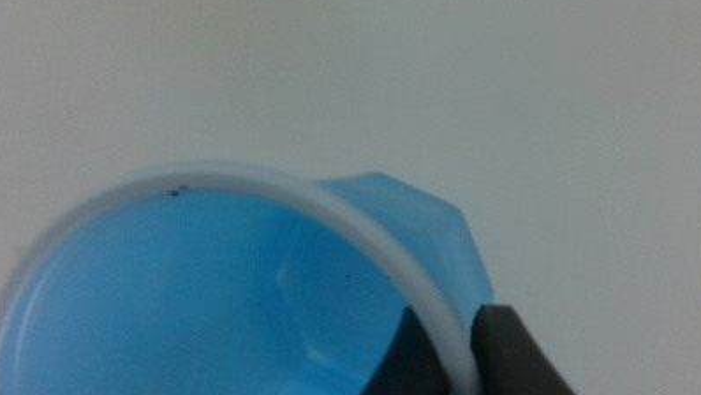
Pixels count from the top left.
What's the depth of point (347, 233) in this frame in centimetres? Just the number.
21.3
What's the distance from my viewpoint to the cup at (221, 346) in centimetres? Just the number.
19.6
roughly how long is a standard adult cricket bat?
A full-size cricket bat is usually about 85 to 90 cm long, and the laws cap it at 96.5 cm.
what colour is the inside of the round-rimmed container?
Bright blue
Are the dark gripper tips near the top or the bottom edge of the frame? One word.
Bottom
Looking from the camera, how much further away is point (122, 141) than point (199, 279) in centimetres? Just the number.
4.1
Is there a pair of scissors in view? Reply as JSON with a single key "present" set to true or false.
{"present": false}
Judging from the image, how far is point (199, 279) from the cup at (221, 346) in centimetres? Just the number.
1.7
